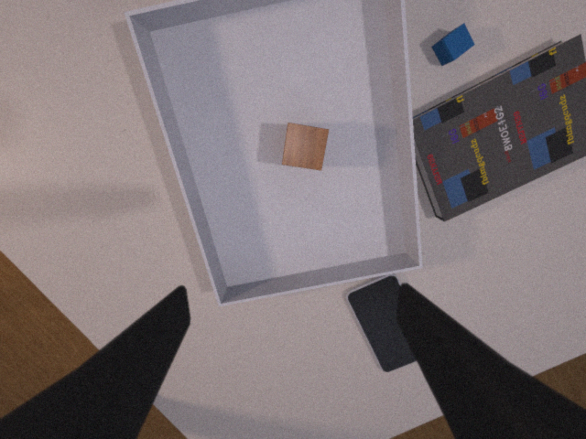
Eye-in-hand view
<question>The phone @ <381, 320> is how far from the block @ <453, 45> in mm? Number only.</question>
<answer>342</answer>
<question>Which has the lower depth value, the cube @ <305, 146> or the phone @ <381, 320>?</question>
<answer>cube</answer>
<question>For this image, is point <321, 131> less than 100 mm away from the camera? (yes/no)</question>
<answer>no</answer>
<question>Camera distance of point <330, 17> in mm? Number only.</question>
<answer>289</answer>
